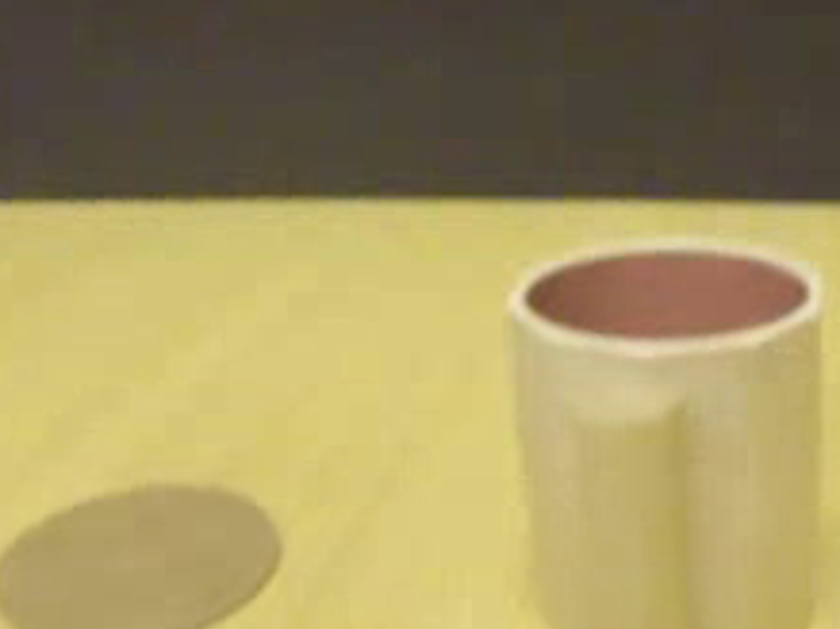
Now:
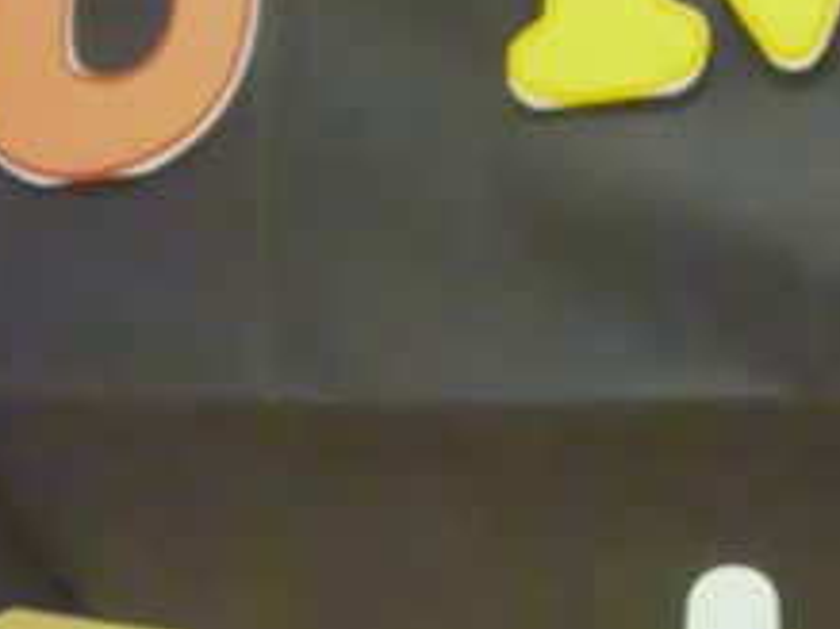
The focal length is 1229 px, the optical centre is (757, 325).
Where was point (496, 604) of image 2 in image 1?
[304, 143]
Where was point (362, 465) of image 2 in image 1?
[183, 14]
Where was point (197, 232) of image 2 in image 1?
out of view
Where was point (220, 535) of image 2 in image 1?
[42, 100]
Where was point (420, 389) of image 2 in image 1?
out of view
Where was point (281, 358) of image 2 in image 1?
out of view
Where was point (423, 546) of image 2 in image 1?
[237, 89]
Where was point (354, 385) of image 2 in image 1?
out of view
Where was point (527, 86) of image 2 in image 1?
out of view
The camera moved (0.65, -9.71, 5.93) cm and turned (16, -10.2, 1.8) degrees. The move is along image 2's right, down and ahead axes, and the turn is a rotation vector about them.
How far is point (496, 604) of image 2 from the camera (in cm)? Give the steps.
Match in image 1: (304, 143)
Lens distortion: too large to triangulate
Depth by eye ≈ 68.1 cm
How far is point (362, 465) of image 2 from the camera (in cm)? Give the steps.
Match in image 1: (183, 14)
Lens distortion: too large to triangulate
Depth by eye ≈ 67.9 cm
